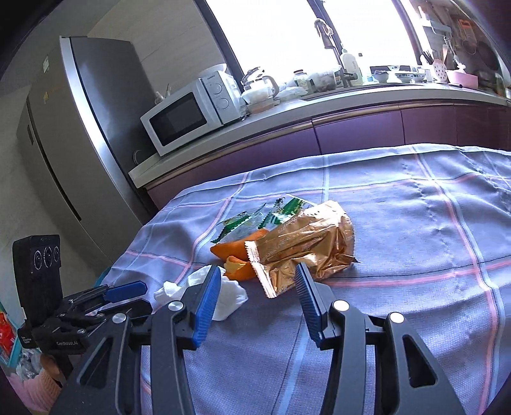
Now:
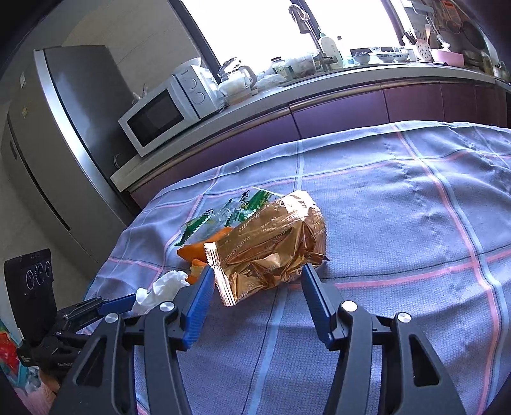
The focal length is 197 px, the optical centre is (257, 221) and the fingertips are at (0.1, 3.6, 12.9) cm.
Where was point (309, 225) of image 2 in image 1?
[342, 231]
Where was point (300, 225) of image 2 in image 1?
[334, 230]
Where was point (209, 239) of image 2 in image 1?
[245, 239]
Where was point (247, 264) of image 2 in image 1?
[286, 262]
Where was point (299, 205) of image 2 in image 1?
[333, 213]
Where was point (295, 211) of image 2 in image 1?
[329, 218]
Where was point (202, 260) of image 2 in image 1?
[238, 257]
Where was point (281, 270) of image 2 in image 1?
[316, 268]
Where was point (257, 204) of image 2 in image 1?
[292, 210]
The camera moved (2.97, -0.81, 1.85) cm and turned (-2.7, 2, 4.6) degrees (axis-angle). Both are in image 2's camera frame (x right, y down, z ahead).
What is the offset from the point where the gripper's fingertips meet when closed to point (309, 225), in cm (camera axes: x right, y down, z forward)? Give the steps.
In image 1: (342, 231)
Lens distortion: too large to triangulate
Estimated depth ≈ 14.8 cm
Right of the camera ≈ 4.1 cm
Down from the camera ≈ 0.3 cm
From the fingertips = (right, down, depth) - fingertips = (4.1, 0.3, 14.8) - (0.1, 3.6, 12.9) = (4.0, -3.3, 1.9) cm
If I closed now, would that point be between the fingertips? no
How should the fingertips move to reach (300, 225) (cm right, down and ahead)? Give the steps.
In image 1: (334, 230)
Lens distortion: too large to triangulate
Estimated depth ≈ 14.7 cm
Right of the camera = (x - centre x) * depth / focal length = (300 - 257) * 14.7 / 197 = 3.2 cm
Down from the camera = (y - centre y) * depth / focal length = (225 - 221) * 14.7 / 197 = 0.3 cm
From the fingertips = (right, down, depth) - fingertips = (3.2, 0.3, 14.7) - (0.1, 3.6, 12.9) = (3.1, -3.3, 1.8) cm
If I closed now, would that point be between the fingertips? no
